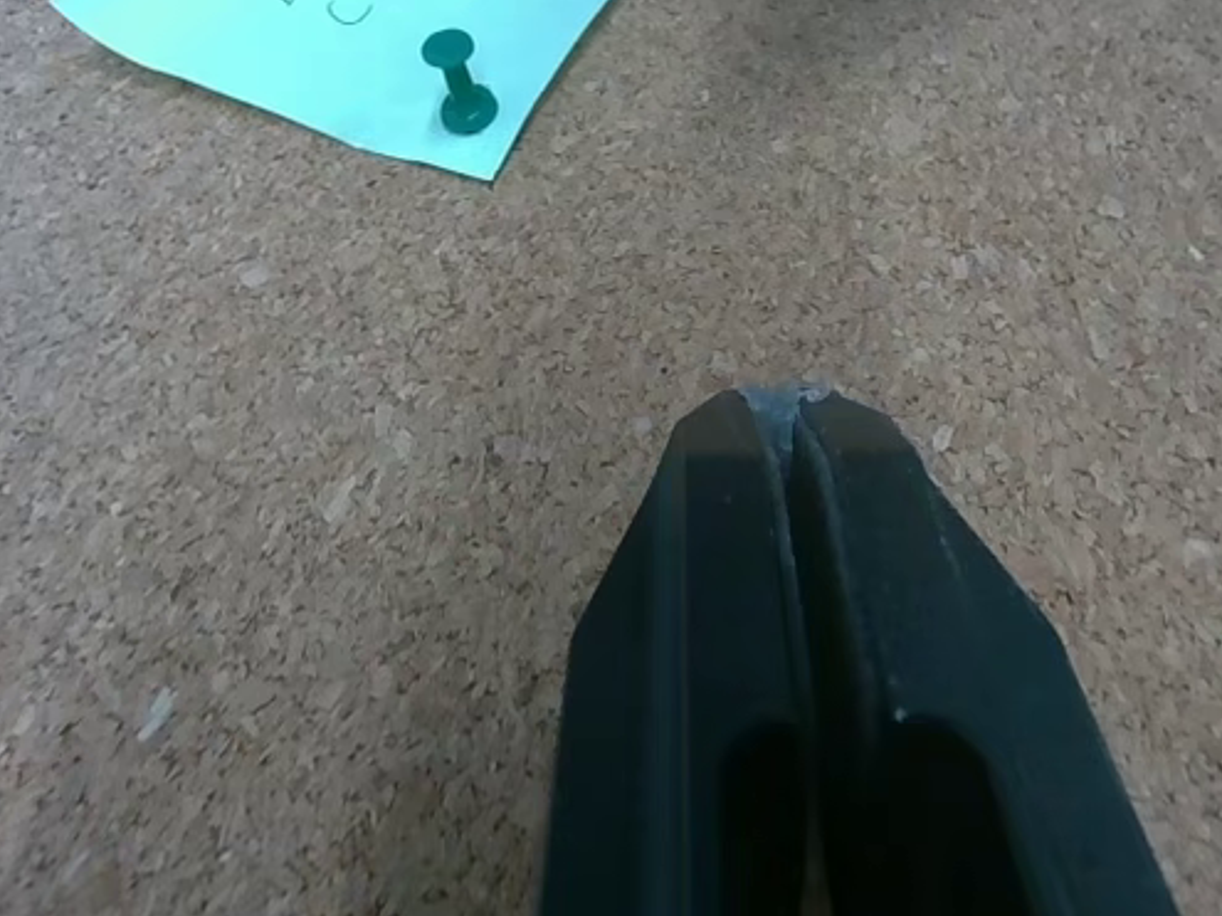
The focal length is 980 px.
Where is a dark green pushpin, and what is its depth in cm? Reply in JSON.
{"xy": [470, 107], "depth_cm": 13.2}
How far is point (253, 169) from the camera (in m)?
0.134
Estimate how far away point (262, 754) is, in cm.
8.9
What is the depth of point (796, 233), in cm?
12.2
